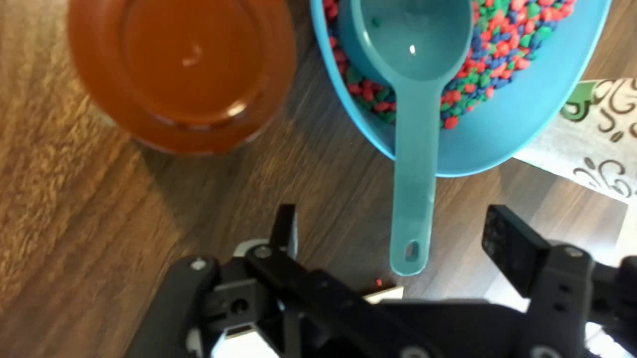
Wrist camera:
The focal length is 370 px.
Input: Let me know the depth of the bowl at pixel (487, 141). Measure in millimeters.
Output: 203
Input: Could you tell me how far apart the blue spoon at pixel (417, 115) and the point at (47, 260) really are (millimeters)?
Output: 183
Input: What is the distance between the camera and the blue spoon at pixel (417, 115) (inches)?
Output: 6.1
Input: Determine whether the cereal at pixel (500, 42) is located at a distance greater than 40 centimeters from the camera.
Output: nope
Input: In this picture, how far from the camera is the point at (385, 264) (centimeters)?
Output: 27.4
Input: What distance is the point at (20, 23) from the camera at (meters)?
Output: 0.143
